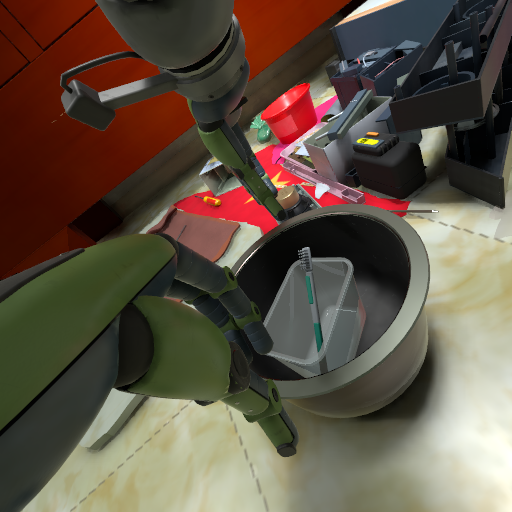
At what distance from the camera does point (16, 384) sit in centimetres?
4.7

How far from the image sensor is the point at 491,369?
0.267 meters

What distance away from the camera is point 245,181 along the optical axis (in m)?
0.305

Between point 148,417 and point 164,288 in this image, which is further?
point 148,417

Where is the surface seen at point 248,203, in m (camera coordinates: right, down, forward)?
(-0.021, -0.148, 0.796)

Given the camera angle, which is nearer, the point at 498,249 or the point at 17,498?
the point at 17,498

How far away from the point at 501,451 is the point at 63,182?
1166 millimetres

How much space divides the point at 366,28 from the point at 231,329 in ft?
3.275

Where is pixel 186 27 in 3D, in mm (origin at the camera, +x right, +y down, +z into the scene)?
(-40, -132, 164)

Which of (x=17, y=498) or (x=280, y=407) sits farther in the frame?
(x=280, y=407)

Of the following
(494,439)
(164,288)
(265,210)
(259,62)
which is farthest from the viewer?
(259,62)

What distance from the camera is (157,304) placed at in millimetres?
82

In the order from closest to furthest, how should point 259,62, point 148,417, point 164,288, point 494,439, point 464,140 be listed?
point 164,288 → point 494,439 → point 464,140 → point 148,417 → point 259,62

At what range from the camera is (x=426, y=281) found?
0.219 m

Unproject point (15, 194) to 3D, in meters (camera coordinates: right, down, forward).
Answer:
(-0.777, -0.199, 0.913)

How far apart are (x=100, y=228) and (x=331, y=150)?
1299 mm

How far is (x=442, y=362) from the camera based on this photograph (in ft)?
0.958

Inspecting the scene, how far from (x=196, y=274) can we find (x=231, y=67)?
149 millimetres

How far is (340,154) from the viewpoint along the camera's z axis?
0.555 metres

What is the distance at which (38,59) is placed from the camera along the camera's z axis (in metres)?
0.778

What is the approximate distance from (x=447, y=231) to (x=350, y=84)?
0.500m

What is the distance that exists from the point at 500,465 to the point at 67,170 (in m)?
1.158

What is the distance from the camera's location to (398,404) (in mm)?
288
